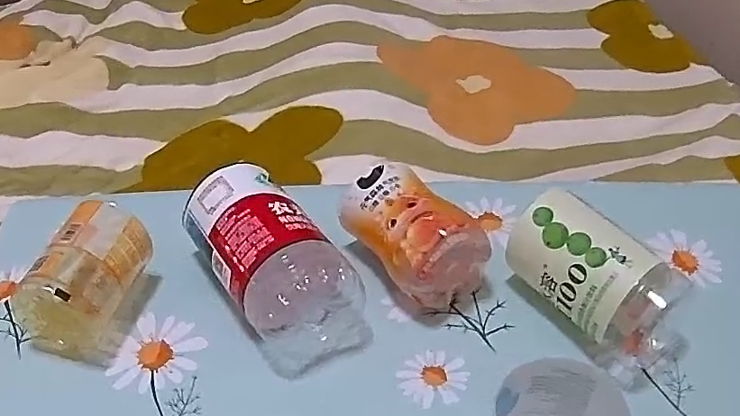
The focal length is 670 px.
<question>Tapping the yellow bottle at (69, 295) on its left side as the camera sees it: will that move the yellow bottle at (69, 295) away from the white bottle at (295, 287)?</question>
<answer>no</answer>
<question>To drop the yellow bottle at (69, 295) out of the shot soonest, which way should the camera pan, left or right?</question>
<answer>right</answer>
